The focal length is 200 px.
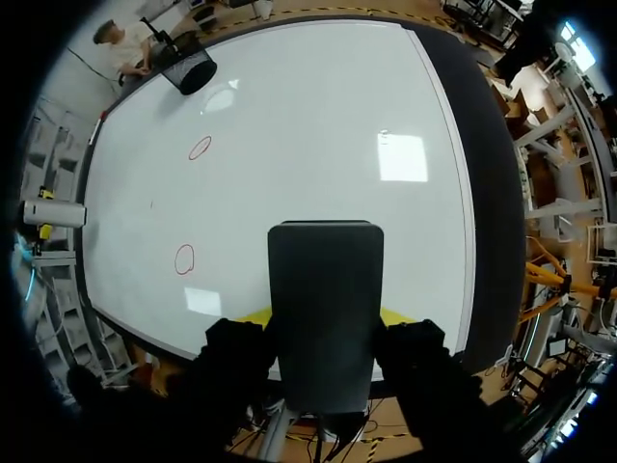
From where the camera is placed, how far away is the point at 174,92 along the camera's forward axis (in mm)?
241

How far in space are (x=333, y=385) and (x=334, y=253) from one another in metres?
0.070

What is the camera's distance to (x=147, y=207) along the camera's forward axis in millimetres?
234

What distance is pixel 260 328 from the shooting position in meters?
0.077

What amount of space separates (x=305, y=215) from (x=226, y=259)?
10.8 centimetres

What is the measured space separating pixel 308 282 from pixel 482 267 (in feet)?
0.795

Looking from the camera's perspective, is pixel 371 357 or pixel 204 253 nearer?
pixel 371 357

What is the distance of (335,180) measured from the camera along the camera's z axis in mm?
213

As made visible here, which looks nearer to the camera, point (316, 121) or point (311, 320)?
point (311, 320)

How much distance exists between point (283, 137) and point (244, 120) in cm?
6.8

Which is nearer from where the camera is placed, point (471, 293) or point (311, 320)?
point (311, 320)

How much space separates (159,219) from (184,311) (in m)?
0.139

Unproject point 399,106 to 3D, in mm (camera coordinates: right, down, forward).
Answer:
(100, -161, 209)

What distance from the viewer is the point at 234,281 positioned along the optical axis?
0.219 metres

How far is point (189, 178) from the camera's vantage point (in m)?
0.228

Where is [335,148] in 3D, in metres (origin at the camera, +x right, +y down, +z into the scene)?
(0.015, -0.095, 0.214)

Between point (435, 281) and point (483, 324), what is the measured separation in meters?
0.121

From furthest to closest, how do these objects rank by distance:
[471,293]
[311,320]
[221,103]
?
[221,103], [471,293], [311,320]

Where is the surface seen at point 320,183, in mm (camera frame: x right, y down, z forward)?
(-1, -52, 214)

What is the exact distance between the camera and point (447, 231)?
0.662 ft

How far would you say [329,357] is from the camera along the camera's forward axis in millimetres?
82

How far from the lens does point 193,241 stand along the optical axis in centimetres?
22.5

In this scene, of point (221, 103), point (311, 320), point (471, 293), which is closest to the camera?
point (311, 320)
